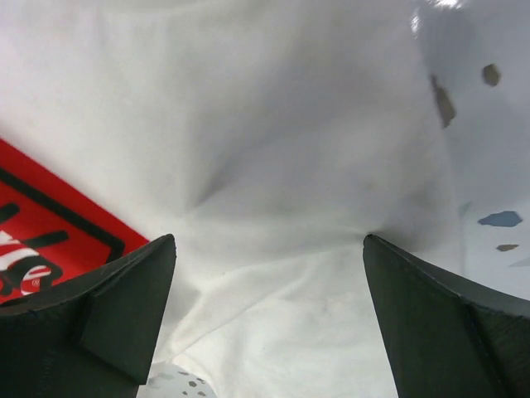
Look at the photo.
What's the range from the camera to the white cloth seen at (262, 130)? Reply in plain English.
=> Depth: 5.0 inches.
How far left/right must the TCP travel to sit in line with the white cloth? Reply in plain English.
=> Looks like 0.1 inches to the left.
